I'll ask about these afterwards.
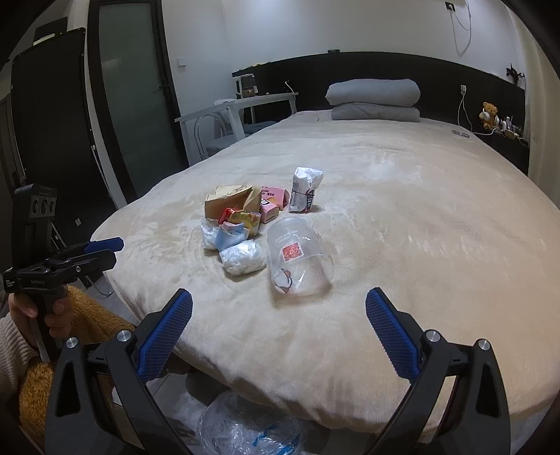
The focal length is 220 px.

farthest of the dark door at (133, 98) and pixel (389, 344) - the dark door at (133, 98)
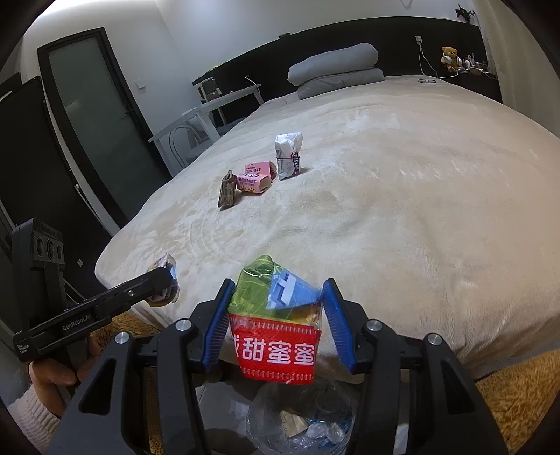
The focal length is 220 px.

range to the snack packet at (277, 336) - 8.6 centimetres
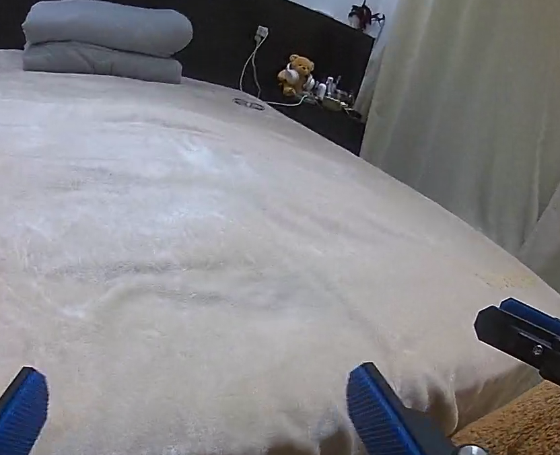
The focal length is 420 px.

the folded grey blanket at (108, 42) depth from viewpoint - 140.9 centimetres
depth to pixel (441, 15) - 185.1 centimetres
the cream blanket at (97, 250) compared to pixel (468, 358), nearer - the cream blanket at (97, 250)
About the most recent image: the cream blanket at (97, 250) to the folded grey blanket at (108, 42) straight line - 138.0 centimetres
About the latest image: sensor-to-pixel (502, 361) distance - 47.6 centimetres
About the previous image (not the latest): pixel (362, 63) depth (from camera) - 102.9 centimetres
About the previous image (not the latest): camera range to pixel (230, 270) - 27.4 centimetres
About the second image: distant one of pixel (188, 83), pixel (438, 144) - pixel (188, 83)
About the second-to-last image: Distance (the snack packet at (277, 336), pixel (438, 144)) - 42.5 centimetres
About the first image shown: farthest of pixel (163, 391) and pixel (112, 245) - pixel (163, 391)
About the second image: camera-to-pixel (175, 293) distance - 16.9 centimetres
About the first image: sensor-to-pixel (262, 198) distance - 41.0 centimetres
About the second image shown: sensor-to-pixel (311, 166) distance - 36.2 centimetres
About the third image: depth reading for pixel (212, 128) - 85.8 centimetres
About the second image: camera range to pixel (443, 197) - 21.4 centimetres
